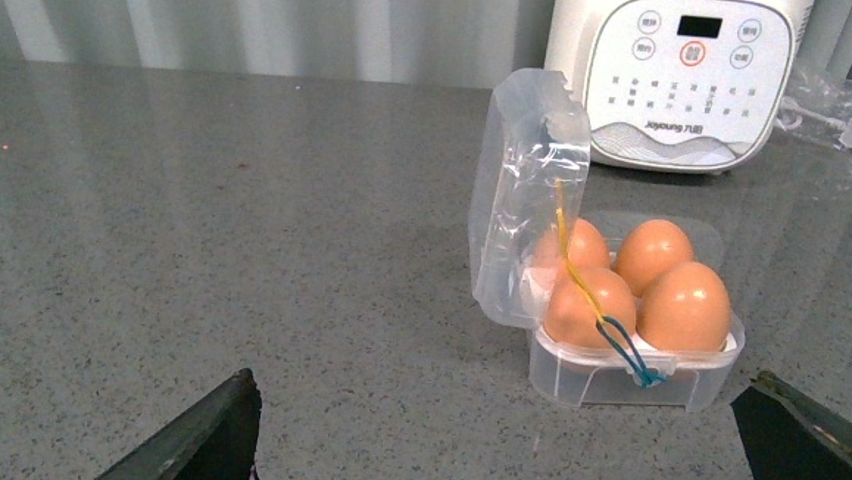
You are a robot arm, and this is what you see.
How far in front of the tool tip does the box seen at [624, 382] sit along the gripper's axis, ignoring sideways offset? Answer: 0.130 meters.
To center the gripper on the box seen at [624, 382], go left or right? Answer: Right.
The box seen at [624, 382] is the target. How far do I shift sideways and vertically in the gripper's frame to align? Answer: Right: 0.074 meters, down: 0.110 meters.
